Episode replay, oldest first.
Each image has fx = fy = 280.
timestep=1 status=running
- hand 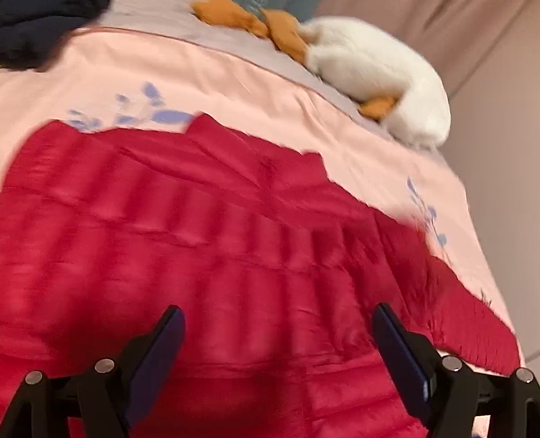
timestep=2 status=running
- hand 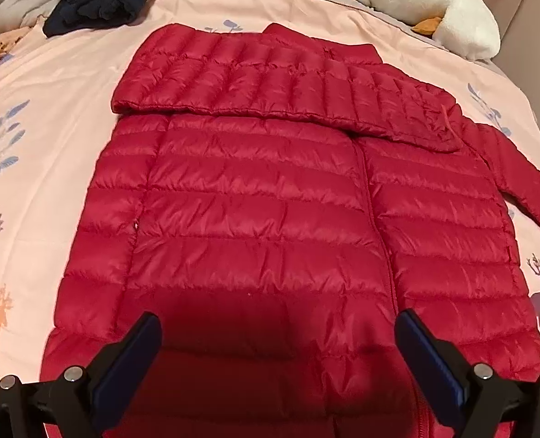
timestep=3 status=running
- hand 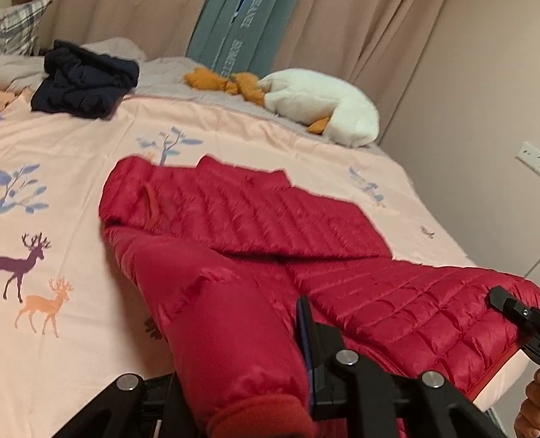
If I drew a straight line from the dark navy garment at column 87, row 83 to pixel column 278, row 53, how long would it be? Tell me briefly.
~106.8 cm

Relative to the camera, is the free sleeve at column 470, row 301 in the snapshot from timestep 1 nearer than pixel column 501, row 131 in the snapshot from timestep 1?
Yes.

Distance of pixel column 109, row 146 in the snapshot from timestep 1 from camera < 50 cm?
Yes.

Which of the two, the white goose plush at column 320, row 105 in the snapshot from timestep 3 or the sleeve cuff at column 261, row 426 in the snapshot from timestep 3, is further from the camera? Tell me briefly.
I'd go with the white goose plush.

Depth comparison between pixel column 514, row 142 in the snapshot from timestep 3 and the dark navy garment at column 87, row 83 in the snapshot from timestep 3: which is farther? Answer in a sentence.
Pixel column 514, row 142 in the snapshot from timestep 3 lies farther out.

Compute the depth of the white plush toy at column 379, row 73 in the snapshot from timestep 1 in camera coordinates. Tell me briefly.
Roughly 56.7 cm.

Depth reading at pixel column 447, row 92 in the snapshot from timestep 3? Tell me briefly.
That's 122.6 cm.

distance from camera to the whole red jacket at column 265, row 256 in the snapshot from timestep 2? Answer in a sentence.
The camera is 16.2 cm from the whole red jacket at column 265, row 256 in the snapshot from timestep 2.

